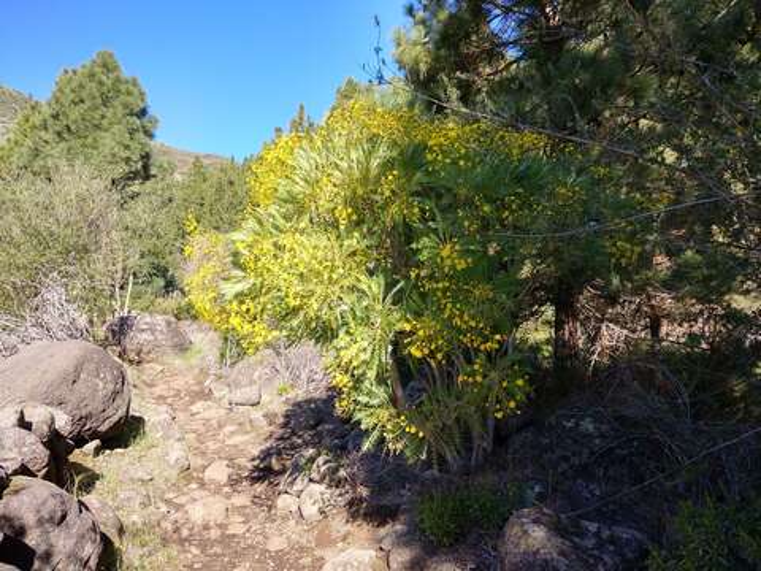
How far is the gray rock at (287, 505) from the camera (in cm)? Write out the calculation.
Edge pixels: (275, 504), (298, 504)
True size ≈ 28.2 cm
Apparent size = 298 - 275 = 23 px
Focal length ≈ 540 px
Depth = focal length * true size / apparent size = 540 * 28.2 / 23 = 662.1 cm
